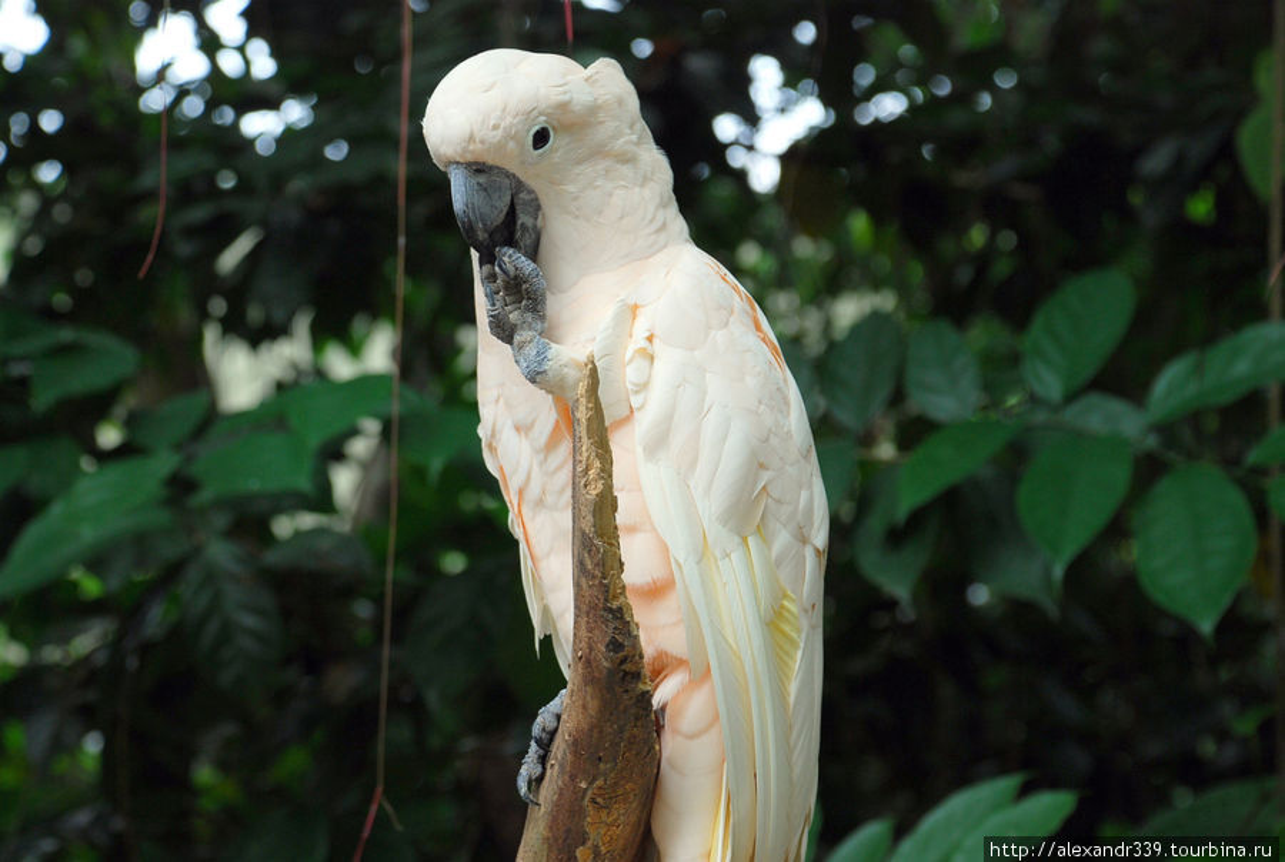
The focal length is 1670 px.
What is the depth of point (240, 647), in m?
1.153
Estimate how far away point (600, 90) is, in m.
0.830
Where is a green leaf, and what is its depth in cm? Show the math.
Pixel: (1195, 544)
Opposite edges: (1194, 625), (1195, 464)
Apparent size = √((1195 − 1194)² + (625 − 464)²) = 161 px
Real size ≈ 10.0 cm
Depth = focal length × real size / apparent size = 1670 × 10.0 / 161 = 103.7 cm
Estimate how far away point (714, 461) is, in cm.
83.9
